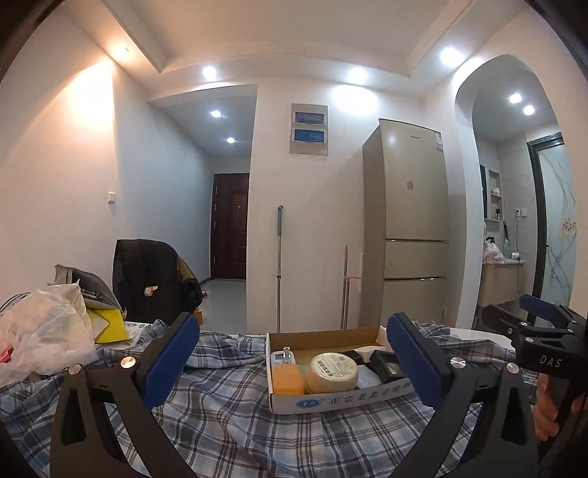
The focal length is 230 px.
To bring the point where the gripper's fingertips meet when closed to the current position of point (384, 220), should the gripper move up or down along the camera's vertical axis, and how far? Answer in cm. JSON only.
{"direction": "up", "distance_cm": 21.0}

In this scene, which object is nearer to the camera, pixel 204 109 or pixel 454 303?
pixel 454 303

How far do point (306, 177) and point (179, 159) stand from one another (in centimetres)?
212.2

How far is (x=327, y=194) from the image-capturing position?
1771 mm

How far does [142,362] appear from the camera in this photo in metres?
0.06

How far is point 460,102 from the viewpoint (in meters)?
1.24

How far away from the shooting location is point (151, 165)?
82.12 inches

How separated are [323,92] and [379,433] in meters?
2.27

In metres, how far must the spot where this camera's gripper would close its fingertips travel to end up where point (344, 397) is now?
0.20

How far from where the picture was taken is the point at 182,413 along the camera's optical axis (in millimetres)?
207

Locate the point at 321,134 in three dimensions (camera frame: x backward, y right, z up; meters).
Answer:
(-1.742, 0.233, 0.972)

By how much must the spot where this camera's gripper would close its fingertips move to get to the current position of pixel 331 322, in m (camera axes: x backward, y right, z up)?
(-1.669, 0.317, -0.582)

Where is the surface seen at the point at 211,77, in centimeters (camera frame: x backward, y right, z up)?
(-161.5, -79.8, 164.8)

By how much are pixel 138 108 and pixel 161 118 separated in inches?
20.67

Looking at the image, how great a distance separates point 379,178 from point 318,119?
81.5 centimetres

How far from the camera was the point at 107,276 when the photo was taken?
1.46 meters

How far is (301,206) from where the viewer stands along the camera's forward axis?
177.2 cm

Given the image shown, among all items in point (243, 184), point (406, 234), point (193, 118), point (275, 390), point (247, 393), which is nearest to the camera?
point (275, 390)

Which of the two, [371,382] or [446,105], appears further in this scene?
[446,105]

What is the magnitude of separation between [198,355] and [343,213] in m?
1.61

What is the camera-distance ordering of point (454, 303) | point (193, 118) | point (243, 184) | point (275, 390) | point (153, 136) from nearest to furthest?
point (275, 390) < point (454, 303) < point (153, 136) < point (193, 118) < point (243, 184)

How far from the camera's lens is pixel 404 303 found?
4.360 ft

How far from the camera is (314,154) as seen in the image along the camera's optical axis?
5.755 ft

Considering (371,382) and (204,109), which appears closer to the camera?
(371,382)

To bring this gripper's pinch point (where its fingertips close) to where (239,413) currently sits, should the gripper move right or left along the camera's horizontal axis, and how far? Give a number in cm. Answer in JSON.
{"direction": "left", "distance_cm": 7.1}

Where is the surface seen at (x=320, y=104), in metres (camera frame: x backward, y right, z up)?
(-1.730, 0.243, 1.297)

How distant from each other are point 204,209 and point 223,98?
93.26 inches
